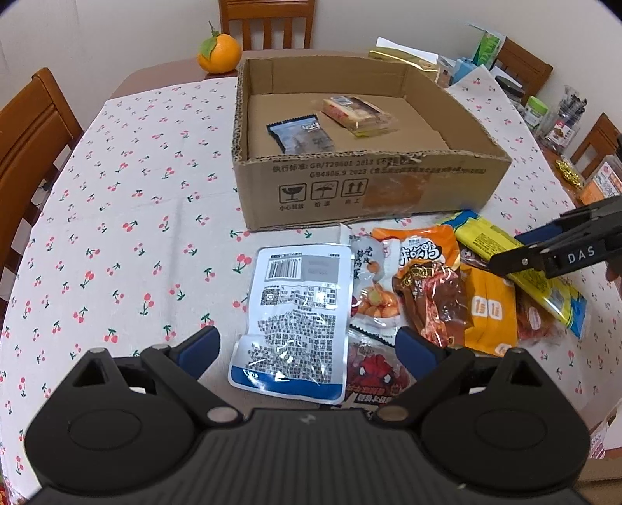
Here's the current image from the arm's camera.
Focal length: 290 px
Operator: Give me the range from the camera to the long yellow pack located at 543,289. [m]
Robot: Around 0.182 m.
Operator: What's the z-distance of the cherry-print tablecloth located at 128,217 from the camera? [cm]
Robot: The cherry-print tablecloth located at 128,217 sits about 24.3 cm away.
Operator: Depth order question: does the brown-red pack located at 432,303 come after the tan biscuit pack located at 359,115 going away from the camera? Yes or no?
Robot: no
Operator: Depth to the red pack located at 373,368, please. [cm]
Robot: It's about 17.0 cm away.
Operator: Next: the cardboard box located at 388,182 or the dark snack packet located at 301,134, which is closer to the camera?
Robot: The nearer one is the cardboard box.
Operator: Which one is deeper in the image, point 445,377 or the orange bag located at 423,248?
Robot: The orange bag located at 423,248.
